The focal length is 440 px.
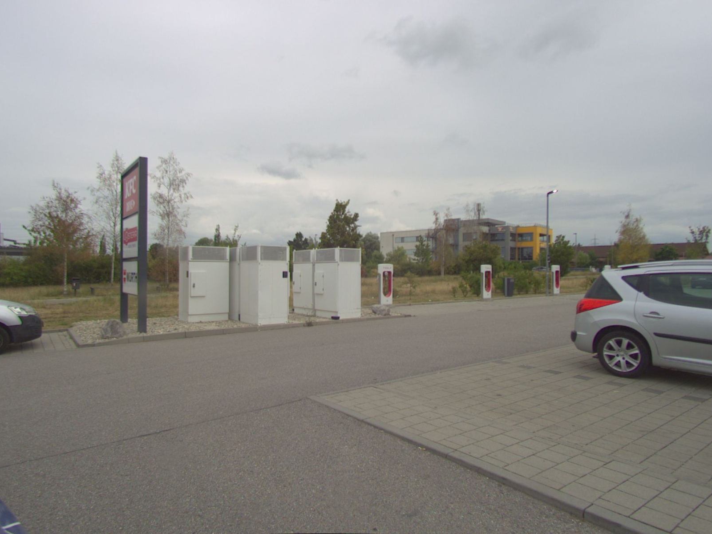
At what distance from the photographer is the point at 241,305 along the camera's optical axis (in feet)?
43.3

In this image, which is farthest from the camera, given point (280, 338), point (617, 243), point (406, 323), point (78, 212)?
point (617, 243)

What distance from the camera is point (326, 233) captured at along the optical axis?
2824cm

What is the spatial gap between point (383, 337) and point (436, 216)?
46993 millimetres

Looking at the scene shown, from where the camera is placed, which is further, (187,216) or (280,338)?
(187,216)

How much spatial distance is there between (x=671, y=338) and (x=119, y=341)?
10.3 metres

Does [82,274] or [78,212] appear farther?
[82,274]

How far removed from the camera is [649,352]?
5.88 meters

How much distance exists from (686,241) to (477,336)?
153 ft

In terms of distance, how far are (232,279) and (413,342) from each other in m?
6.73

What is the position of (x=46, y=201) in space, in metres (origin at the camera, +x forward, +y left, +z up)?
(24.86, 18.14, 3.74)

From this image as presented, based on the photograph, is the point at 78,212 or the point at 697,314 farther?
the point at 78,212

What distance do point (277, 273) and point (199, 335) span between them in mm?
2848

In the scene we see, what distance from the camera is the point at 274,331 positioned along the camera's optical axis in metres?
12.4

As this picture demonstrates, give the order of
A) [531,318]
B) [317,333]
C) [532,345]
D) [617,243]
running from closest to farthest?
[532,345] < [317,333] < [531,318] < [617,243]

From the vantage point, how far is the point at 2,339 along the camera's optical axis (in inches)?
340

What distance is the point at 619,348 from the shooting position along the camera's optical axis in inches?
245

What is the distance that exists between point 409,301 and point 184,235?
17028mm

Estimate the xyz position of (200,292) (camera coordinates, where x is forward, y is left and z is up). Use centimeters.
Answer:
(1291, 462, -75)

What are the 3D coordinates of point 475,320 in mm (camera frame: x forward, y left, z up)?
(15037, -3951, -1716)

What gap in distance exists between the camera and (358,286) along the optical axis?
14663 millimetres

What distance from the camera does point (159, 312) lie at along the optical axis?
16962 millimetres

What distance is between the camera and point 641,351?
19.6 feet
